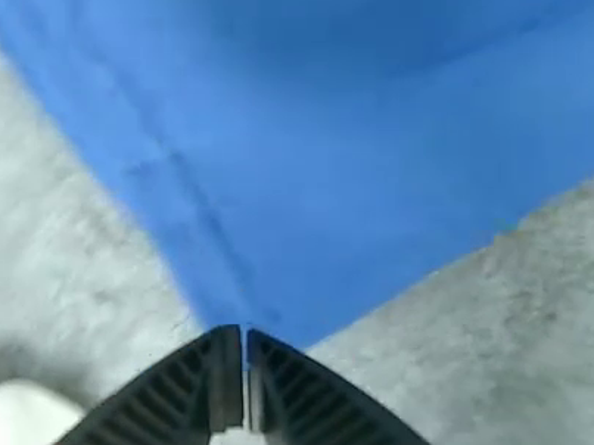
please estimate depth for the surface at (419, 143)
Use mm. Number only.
194

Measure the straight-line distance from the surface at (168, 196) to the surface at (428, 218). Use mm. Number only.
78

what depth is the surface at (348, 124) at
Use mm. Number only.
193

